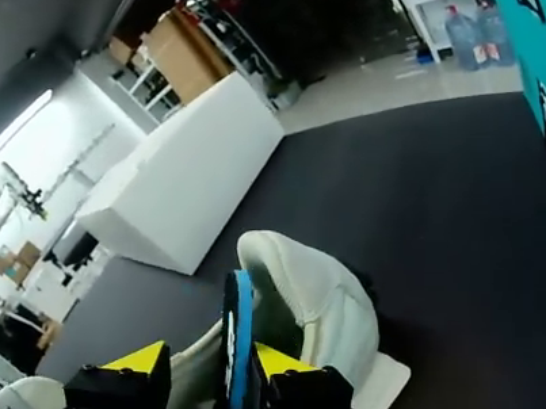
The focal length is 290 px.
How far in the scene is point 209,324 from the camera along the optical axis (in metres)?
0.269

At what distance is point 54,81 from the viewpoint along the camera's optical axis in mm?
3421

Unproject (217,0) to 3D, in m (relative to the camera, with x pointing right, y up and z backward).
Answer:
(-0.484, 2.432, -2.727)

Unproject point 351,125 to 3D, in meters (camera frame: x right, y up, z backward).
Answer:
(0.119, 0.117, -0.403)

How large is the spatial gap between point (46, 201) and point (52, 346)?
3.561 meters

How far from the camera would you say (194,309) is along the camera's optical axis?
0.300 m

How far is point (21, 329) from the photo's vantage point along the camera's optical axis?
245.6cm

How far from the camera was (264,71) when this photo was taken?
128.91 inches

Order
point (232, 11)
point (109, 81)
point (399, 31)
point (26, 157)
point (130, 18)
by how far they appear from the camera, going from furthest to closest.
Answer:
1. point (109, 81)
2. point (130, 18)
3. point (26, 157)
4. point (232, 11)
5. point (399, 31)

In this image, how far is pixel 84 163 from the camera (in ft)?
12.261

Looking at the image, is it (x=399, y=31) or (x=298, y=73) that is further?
(x=298, y=73)

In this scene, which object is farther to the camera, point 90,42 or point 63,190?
point 90,42

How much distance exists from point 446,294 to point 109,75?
532.5 centimetres

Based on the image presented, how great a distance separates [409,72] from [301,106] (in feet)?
4.097

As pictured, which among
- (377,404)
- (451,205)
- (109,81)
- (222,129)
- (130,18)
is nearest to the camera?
(377,404)

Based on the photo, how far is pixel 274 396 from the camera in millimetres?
70

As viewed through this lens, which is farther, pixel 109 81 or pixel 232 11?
pixel 109 81

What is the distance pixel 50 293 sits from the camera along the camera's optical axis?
2.580m

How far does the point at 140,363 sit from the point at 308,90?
11.750 ft

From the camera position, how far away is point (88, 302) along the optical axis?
0.510 meters

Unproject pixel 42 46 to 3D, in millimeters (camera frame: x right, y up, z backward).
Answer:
(-3570, 2900, -3122)

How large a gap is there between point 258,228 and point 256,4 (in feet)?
12.605

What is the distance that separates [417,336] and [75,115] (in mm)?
5058
